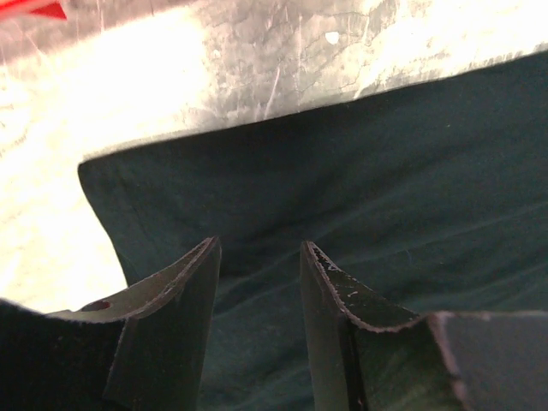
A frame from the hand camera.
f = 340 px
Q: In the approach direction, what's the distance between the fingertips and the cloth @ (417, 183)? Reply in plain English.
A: Looking down the gripper's axis, the fingertips are behind the cloth @ (417, 183) by 7.4 cm.
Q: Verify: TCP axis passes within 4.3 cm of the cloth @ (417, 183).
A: No
